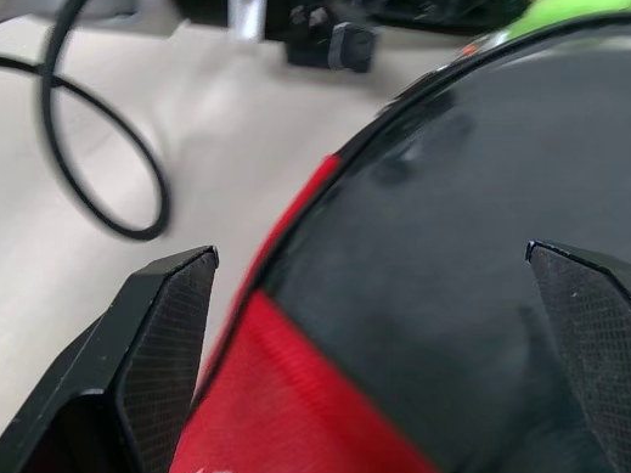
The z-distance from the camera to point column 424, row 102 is 179 mm.
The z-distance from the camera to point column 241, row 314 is 148 mm.
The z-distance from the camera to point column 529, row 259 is 108 mm.
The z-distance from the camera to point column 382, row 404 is 129 mm.
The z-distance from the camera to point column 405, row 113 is 179 mm.
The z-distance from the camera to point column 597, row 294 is 79 mm.
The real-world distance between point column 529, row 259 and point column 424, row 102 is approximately 90 mm.
